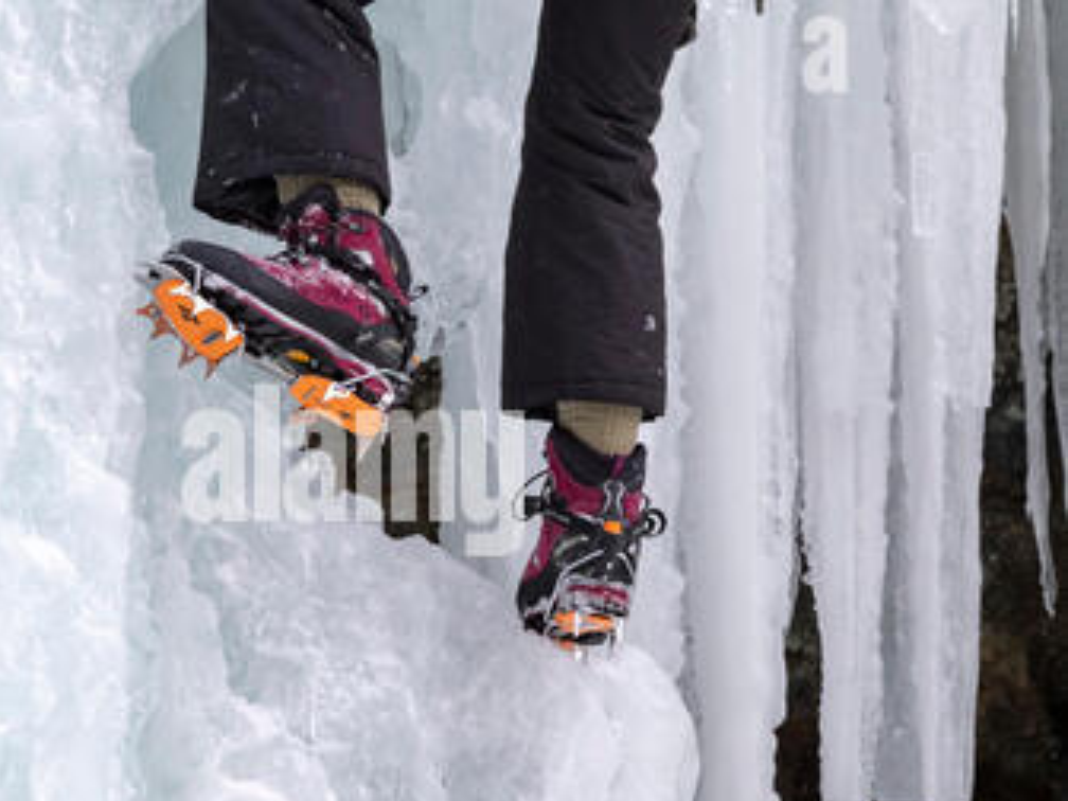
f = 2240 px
Need depth of the crampon at 268,351 from the camera. Use m. No need to be exact. Return JSON.
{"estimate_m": 2.3}
Length of the crampon at 268,351 (m)? No need to be exact. Return JSON.
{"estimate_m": 0.3}
